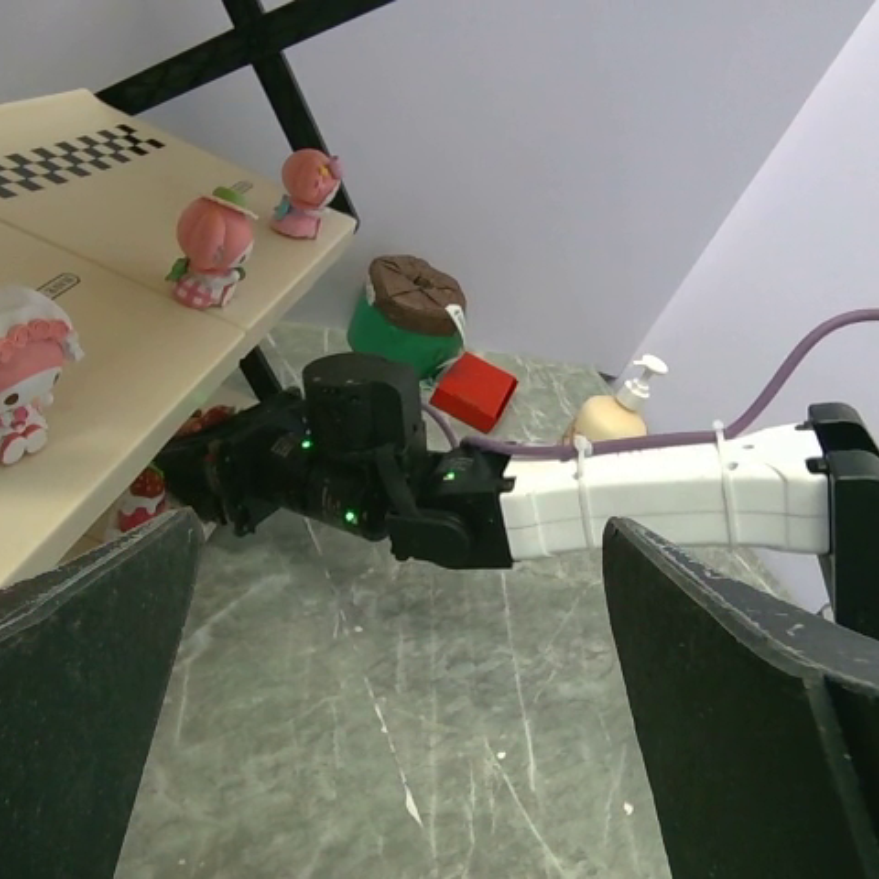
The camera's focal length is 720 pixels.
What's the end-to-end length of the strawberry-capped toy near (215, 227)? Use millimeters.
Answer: 65
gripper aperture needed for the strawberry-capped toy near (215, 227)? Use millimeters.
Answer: 36
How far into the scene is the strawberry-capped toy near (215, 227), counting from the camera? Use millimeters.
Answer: 359
